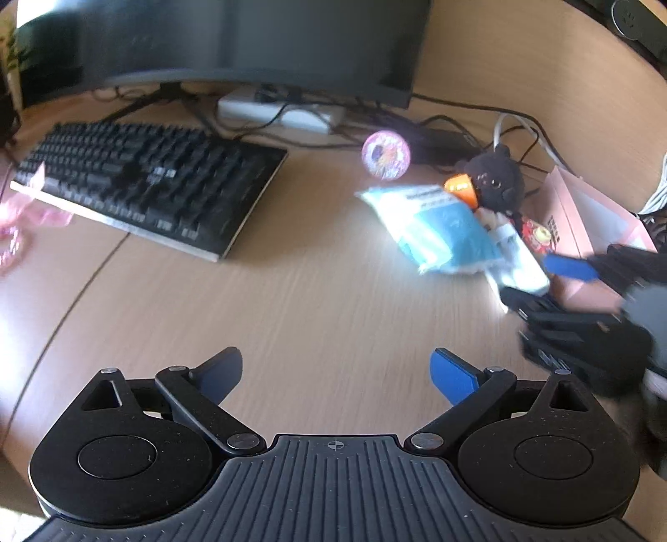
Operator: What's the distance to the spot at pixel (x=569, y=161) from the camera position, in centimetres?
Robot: 34.4
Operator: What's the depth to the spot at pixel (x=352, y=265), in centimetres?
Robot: 25.0
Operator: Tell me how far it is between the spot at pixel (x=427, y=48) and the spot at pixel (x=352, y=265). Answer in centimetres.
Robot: 32.7
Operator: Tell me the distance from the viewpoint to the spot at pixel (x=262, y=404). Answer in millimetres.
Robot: 172
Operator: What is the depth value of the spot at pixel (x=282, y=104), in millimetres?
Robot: 379
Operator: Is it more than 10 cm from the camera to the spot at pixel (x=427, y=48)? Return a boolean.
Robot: True
